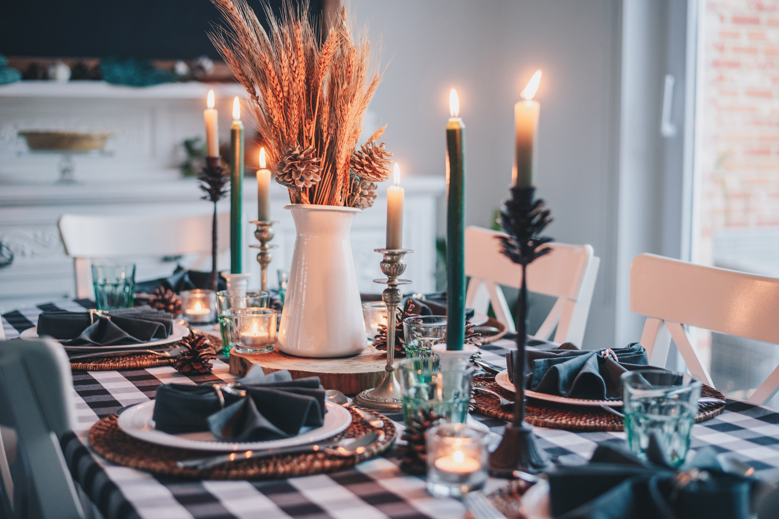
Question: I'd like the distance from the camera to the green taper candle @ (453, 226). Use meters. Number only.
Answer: 1.25

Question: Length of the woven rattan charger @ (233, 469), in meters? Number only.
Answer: 0.32

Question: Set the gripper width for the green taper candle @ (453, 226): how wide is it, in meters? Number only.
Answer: 0.02

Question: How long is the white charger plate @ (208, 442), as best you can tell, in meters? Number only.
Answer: 0.26

